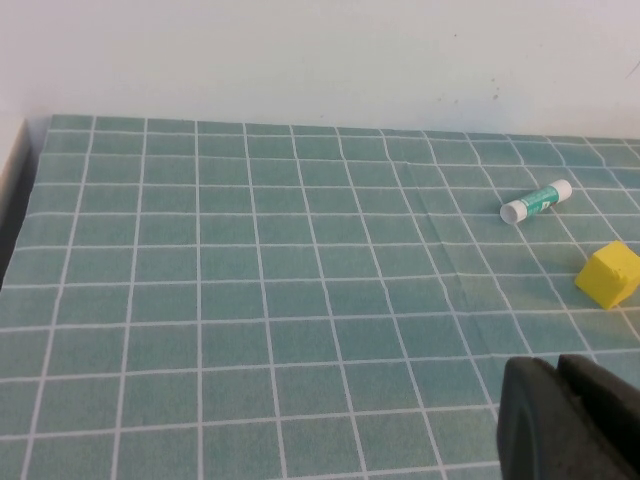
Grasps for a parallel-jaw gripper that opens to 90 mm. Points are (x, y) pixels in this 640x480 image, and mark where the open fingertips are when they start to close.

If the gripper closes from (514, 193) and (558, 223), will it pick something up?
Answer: Yes

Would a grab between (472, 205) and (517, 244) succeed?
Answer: No

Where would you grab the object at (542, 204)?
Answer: [[515, 195], [559, 219]]

